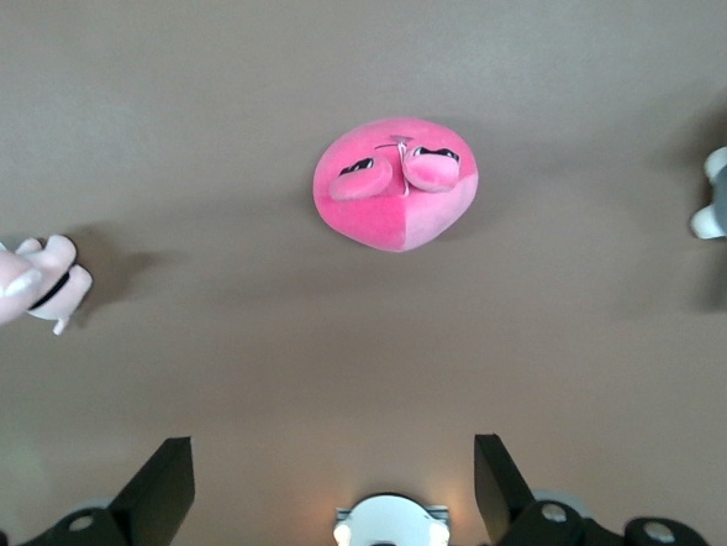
Distance, the spot at pixel (369, 258) to the pink toy at (395, 183) (cm)?
Answer:
21.0
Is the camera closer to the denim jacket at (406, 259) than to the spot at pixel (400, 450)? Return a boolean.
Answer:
denim jacket not found
